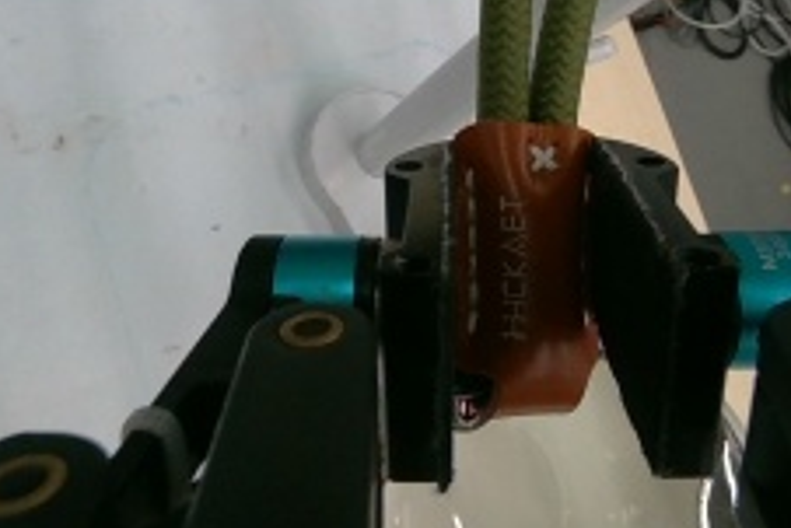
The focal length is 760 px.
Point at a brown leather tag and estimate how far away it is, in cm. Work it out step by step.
Location: (519, 162)
Endpoints: (517, 122), (527, 409)
Apparent size = √((527 - 517)² + (409 - 122)²) = 287 px
Actual size ≈ 3.4 cm
Distance = focal length × actual size / apparent size = 760 × 3.4 / 287 = 9.0 cm
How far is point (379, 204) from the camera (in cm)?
30.1
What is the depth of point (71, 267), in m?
0.264
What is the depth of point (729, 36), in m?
1.350
